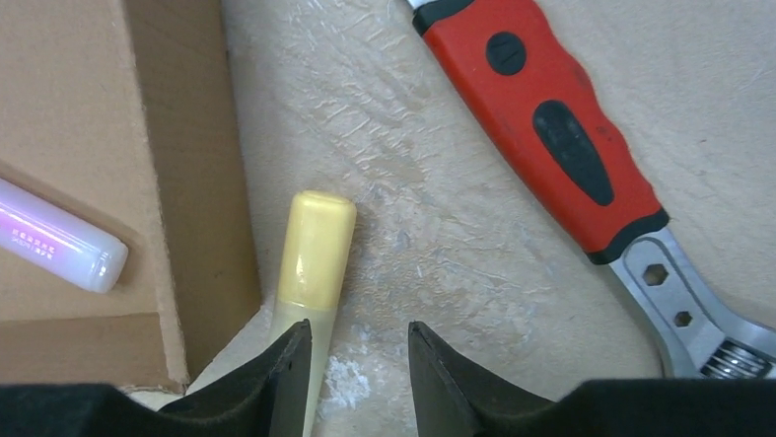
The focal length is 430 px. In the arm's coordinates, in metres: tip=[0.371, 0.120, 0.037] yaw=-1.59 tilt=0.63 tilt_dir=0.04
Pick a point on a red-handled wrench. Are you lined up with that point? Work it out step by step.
Red-handled wrench: at (522, 83)
Spot straight below the gripper: (364, 296)
Error right in the picture ~ 0.053 m
Error up in the picture ~ 0.078 m
Picture right, in the arm's axes = (cos(yaw), sin(yaw)) = (cos(-1.59), sin(-1.59)) = (-0.019, -1.000)
Picture up, in the arm's axes = (-sin(yaw), cos(yaw)) = (1.000, -0.019)
Move = error right * picture right + error up * picture up = 0.053 * (-0.019, -1.000) + 0.078 * (1.000, -0.019) = (0.077, -0.054) m
Goal = tip + move = (0.371, 0.120) + (0.077, -0.054) = (0.448, 0.066) m
Length of the move = sqrt(0.077**2 + (-0.054)**2) = 0.094 m
Lined up (within 0.02 m)? 0.094 >= 0.02, so no
